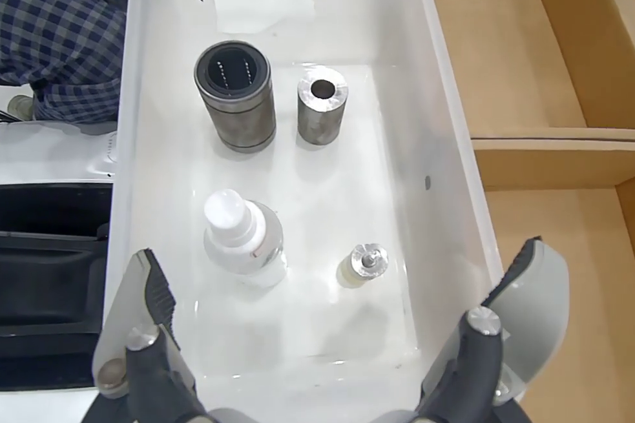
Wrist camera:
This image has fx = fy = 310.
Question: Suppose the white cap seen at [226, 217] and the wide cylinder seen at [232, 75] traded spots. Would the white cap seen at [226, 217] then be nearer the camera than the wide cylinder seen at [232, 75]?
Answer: no

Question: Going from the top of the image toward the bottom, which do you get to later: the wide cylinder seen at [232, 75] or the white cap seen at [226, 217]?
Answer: the white cap

